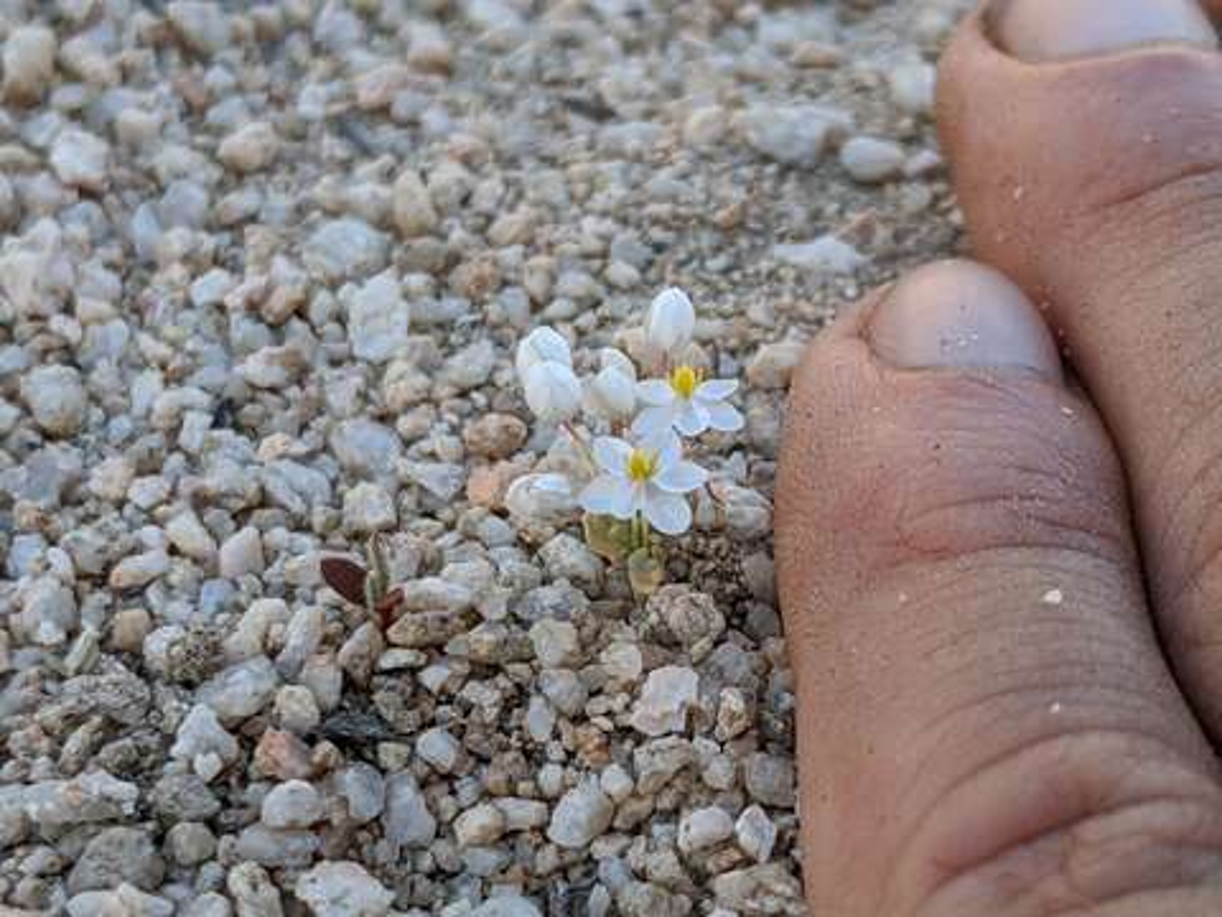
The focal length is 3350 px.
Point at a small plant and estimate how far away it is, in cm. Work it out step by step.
Location: (632, 431)
Endpoints: (647, 594), (653, 301)
Span in pixels = sqrt((653 - 647)^2 + (594 - 301)^2) = 293 px
Real span: about 1.6 cm
Distance = focal length * real span / span in pixels = 3350 * 1.6 / 293 = 18.3 cm
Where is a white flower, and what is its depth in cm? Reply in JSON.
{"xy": [642, 482], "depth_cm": 18.0}
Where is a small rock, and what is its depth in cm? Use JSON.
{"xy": [72, 801], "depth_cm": 17.5}
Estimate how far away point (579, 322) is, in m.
0.205
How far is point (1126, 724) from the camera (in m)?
0.167
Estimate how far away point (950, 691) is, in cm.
16.8
